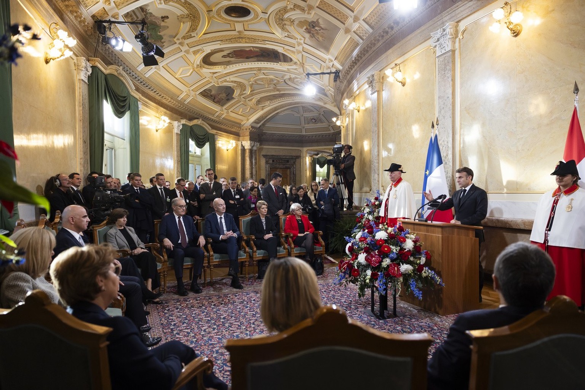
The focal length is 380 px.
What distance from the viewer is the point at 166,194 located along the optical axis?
23.7ft

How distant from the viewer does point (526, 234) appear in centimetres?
454

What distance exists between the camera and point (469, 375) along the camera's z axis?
1.22m

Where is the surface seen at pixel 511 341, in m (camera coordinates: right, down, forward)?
(0.64, 0.43, 1.10)

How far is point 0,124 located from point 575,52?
19.8 ft

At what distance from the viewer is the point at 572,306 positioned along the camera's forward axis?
1.12 metres

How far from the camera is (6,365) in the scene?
1248 mm

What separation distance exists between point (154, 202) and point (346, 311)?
4042mm

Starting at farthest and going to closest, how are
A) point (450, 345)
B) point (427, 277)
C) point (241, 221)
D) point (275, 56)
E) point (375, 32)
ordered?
point (275, 56)
point (375, 32)
point (241, 221)
point (427, 277)
point (450, 345)

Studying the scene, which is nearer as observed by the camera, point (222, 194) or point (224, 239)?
point (224, 239)

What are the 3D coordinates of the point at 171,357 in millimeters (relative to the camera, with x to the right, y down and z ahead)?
(-534, 713, 1658)

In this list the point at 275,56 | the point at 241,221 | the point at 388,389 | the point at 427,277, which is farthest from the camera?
the point at 275,56

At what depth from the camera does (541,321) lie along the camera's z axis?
3.64 ft

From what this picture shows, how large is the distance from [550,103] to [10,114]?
591cm

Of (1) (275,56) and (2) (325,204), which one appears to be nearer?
(2) (325,204)

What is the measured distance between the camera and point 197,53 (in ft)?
34.8

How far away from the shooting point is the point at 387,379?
3.53 ft

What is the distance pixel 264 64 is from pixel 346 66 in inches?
148

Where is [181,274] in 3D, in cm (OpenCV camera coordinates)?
(-138, 99, 471)

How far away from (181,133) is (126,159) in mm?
3639

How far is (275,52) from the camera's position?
1120 cm

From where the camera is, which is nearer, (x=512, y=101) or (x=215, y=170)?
(x=512, y=101)

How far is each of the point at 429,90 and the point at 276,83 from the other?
9063 millimetres
